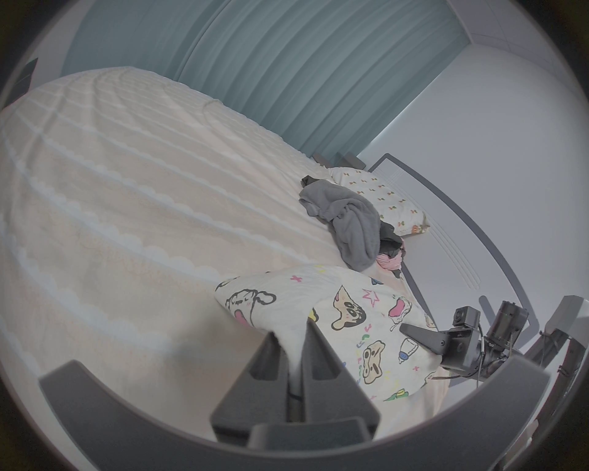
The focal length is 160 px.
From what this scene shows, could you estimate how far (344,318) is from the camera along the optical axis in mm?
107

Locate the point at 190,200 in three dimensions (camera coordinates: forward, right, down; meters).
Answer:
(0.198, -0.146, -0.049)

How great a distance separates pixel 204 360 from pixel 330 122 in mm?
1614

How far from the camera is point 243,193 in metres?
0.291

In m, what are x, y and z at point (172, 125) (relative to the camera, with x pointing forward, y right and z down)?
(0.283, -0.299, -0.271)

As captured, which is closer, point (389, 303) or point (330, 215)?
point (389, 303)

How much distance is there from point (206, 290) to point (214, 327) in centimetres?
3.8

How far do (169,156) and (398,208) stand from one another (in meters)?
0.937

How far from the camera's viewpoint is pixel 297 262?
0.265 metres

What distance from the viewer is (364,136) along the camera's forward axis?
131.6 centimetres

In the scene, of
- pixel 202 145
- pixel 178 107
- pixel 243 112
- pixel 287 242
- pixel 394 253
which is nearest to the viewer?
pixel 287 242

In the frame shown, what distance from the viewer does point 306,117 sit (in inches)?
44.51

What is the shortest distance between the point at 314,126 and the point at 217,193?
1.315 m

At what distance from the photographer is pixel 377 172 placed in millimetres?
1138

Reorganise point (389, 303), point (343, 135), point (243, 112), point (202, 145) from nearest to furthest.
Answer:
point (389, 303) → point (202, 145) → point (243, 112) → point (343, 135)

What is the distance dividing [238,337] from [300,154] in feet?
3.399

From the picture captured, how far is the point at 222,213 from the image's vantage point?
0.225 meters

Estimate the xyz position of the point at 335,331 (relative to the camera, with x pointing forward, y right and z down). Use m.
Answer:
(0.097, 0.029, 0.066)

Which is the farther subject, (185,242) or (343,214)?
(343,214)

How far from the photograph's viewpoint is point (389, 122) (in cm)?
118.8

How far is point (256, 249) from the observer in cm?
22.4

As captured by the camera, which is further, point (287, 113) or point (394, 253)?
point (287, 113)

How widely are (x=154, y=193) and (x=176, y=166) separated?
0.083 meters
